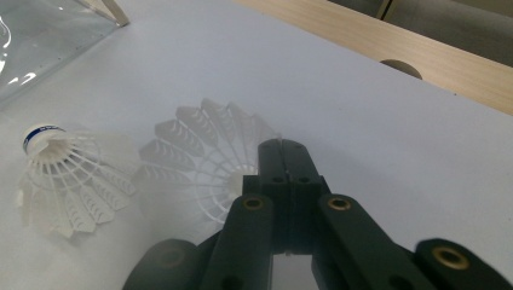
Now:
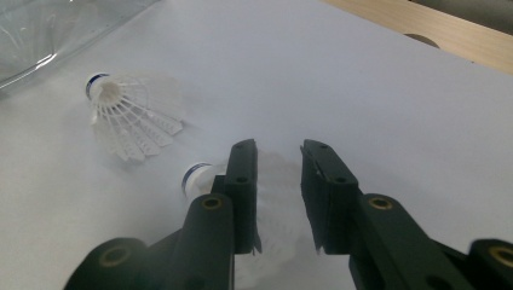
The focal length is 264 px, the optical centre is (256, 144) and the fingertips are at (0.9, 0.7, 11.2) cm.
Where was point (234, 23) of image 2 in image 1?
[201, 54]
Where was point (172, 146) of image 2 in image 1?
[129, 209]
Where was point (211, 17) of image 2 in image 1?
[175, 47]
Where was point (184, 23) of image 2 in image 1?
[146, 55]
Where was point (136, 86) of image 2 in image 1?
[85, 140]
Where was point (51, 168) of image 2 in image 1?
out of view
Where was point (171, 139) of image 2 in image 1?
[128, 200]
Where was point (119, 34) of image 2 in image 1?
[72, 69]
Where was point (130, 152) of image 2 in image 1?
[76, 223]
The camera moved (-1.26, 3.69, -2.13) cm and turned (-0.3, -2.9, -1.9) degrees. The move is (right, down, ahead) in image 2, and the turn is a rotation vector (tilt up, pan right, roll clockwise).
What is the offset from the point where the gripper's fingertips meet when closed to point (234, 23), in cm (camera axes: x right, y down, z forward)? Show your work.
In image 1: (201, 54)
Lens distortion: small
Corrected for the turn = (201, 54) rotated by (0.3, 2.9, 1.9) degrees = (218, 52)
Parallax in y = 52 - 23 = 29 px
Pixels from centre = 52 - 144 = -92 px
Depth = (focal length * move down - pixels from centre * move ahead) / parallax = (264 * 3.69 - (-92) * (-2.13)) / 29 = (974.16 - 195.96) / 29 = 778.2 / 29 = 26.8 cm
Right of the camera = (x - centre x) * depth / focal length = (234 - 256) * 26.8 / 264 = -2.2 cm
Down from the camera = (y - centre y) * depth / focal length = (23 - 144) * 26.8 / 264 = -12.3 cm
Offset = (right, down, depth) - fingertips = (-2.2, -12.3, 26.8) - (0.9, 0.7, 11.2) = (-3.1, -13.0, 15.6) cm
If I closed now, would that point be between the fingertips? no
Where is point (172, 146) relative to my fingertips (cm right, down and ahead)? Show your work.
In image 1: (129, 209)
Lens distortion: small
Corrected for the turn = (129, 209) rotated by (0.3, 2.9, 1.9) degrees = (143, 202)
Parallax in y = 202 - 146 = 56 px
Pixels from centre = 202 - 144 = 58 px
Depth = (focal length * move down - pixels from centre * move ahead) / parallax = (264 * 3.69 - 58 * (-2.13)) / 56 = (974.16 - (-123.54)) / 56 = 1097.7 / 56 = 19.6 cm
Right of the camera = (x - centre x) * depth / focal length = (172 - 256) * 19.6 / 264 = -6.2 cm
Down from the camera = (y - centre y) * depth / focal length = (146 - 144) * 19.6 / 264 = 0.1 cm
Offset = (right, down, depth) - fingertips = (-6.2, 0.1, 19.6) - (0.9, 0.7, 11.2) = (-7.1, -0.6, 8.4) cm
If I closed now, would that point be between the fingertips? no
